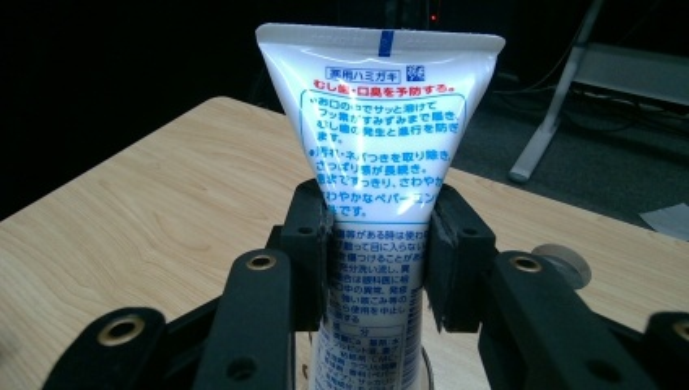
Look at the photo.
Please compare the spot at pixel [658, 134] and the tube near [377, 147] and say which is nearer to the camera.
the tube near [377, 147]
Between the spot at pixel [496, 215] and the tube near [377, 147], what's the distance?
324 mm
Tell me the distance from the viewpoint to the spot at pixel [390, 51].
78 mm
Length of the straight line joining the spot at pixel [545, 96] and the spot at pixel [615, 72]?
417 mm
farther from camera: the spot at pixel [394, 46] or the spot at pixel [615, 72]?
the spot at pixel [615, 72]
